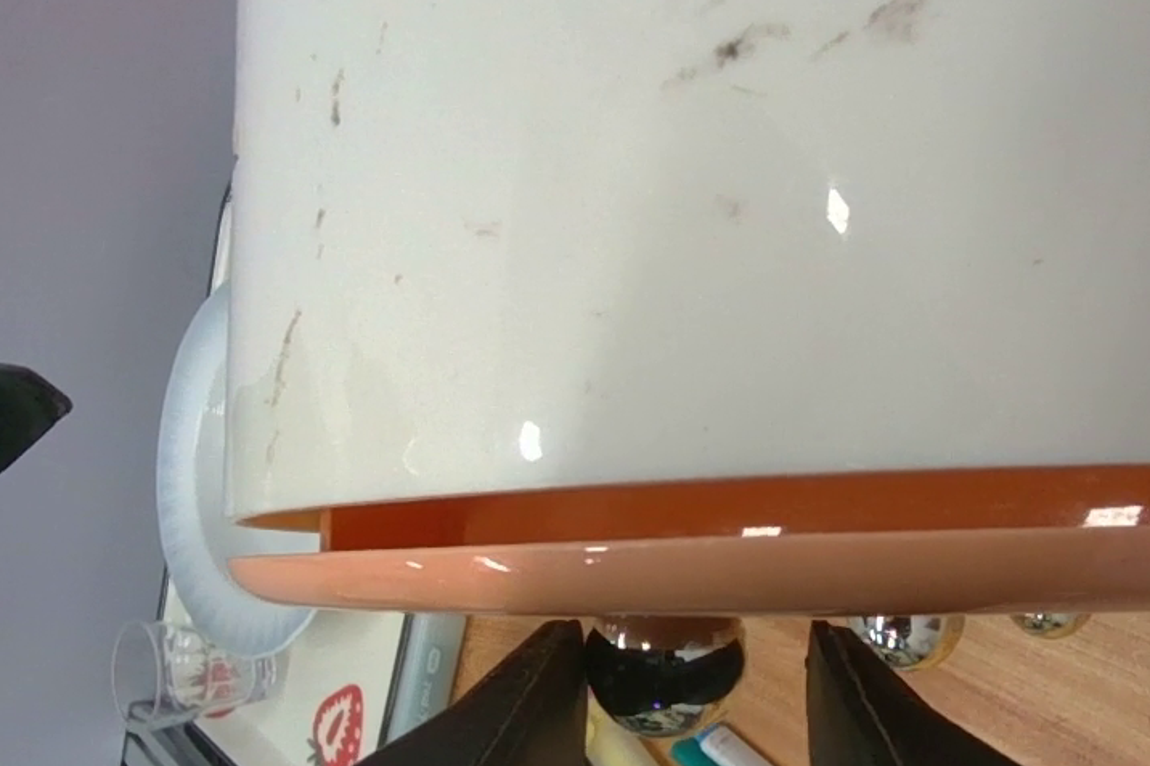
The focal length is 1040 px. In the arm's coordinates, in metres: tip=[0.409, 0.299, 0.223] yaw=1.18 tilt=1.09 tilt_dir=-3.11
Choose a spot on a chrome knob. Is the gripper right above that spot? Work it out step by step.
Chrome knob: at (659, 668)
Spot straight below the gripper: (692, 645)
Error right in the picture ≈ 0.004 m
Error up in the picture ≈ -0.003 m
Picture right, in the arm's axes = (cos(yaw), sin(yaw)) = (cos(1.18), sin(1.18)) = (0.381, 0.925)
Picture up, in the arm's axes = (-sin(yaw), cos(yaw)) = (-0.925, 0.381)
Move = error right * picture right + error up * picture up = 0.004 * (0.381, 0.925) + (-0.003) * (-0.925, 0.381) = (0.004, 0.003) m
Goal = tip + move = (0.409, 0.299) + (0.004, 0.003) = (0.413, 0.302) m
Length of the move = sqrt(0.004^2 + 0.003^2) = 0.005 m
Lined up (within 0.02 m)? 0.005 < 0.02, so yes
